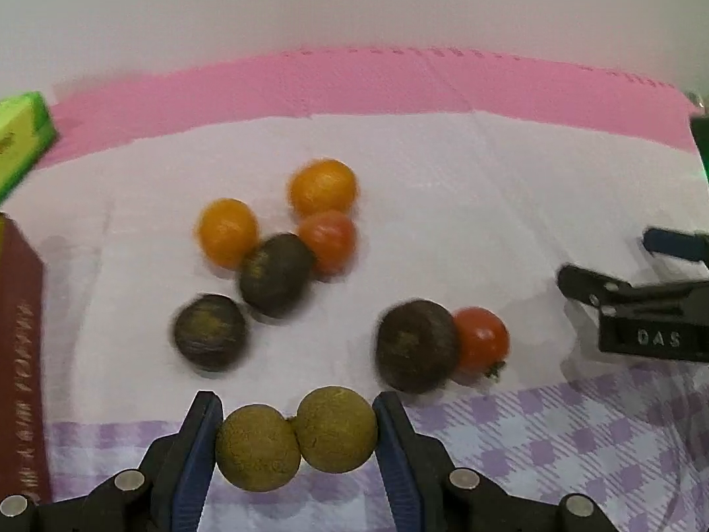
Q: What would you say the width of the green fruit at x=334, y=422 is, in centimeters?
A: ~2.2 centimeters.
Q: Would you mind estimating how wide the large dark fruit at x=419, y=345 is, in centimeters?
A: ~3.6 centimeters.
